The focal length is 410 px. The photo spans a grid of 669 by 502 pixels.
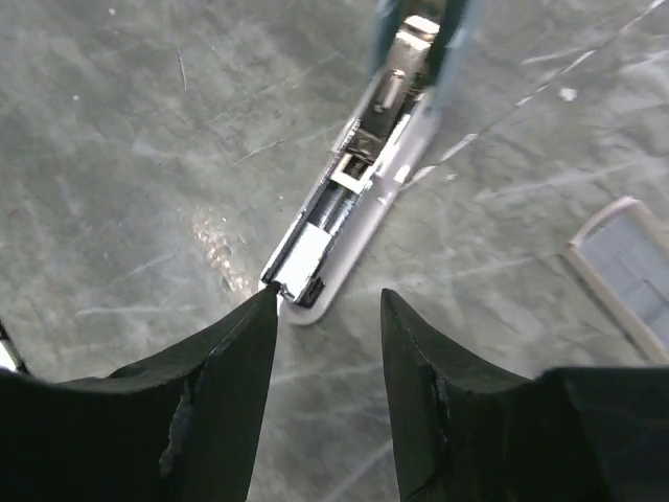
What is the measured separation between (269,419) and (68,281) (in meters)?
0.11

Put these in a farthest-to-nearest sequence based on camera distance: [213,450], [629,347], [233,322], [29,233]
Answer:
1. [29,233]
2. [629,347]
3. [233,322]
4. [213,450]

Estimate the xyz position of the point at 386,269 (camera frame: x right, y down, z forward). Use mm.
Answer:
(18, 8, 169)

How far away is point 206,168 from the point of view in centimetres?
17.9

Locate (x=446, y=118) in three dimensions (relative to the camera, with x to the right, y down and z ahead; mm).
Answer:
(44, -55, 174)

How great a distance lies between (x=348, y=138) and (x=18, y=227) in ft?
0.50

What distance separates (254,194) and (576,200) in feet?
0.44

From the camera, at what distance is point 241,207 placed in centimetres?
17.6

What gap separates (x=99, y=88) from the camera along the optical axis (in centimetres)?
18.7

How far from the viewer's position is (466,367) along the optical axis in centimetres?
8.0

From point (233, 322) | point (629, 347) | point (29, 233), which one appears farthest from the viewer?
point (29, 233)

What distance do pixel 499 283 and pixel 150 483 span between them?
0.14m

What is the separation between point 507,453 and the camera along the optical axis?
1.74 inches

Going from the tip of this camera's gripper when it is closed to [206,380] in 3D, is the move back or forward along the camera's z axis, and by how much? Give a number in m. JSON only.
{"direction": "back", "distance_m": 0.073}

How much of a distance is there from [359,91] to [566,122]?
0.289ft

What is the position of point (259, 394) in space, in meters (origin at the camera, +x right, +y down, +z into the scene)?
(-0.024, 0.043, 0.121)

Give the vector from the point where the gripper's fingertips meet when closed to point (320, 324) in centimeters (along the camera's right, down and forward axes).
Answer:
(-0.4, 1.2, 1.9)

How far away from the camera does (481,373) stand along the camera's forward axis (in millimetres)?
75

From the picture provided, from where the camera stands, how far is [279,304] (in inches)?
6.68

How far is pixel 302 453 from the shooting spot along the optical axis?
163 millimetres

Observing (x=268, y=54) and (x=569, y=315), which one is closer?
(x=569, y=315)

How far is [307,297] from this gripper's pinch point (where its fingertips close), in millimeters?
17

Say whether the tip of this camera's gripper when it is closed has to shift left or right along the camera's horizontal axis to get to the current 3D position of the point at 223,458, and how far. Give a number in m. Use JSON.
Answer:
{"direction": "left", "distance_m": 0.020}

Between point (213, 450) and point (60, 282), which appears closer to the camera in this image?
point (213, 450)

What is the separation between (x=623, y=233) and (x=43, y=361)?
0.802 feet

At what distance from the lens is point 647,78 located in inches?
6.71

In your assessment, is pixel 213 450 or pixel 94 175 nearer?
pixel 213 450
